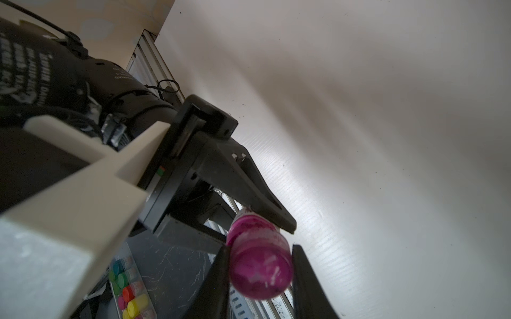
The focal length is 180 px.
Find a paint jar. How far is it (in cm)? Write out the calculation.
Pixel: (261, 261)
Opposite edges: (230, 255), (289, 250)
Apparent span = √((289 − 230)² + (255 − 250)²) = 59 px
Actual span ≈ 2.9 cm
Distance from the camera = focal length × actual span / apparent span = 180 × 2.9 / 59 = 8.8 cm
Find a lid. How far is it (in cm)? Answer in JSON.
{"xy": [128, 296], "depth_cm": 43.7}
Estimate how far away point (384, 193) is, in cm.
21.6
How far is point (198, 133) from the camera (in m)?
0.11
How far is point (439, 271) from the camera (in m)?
0.19
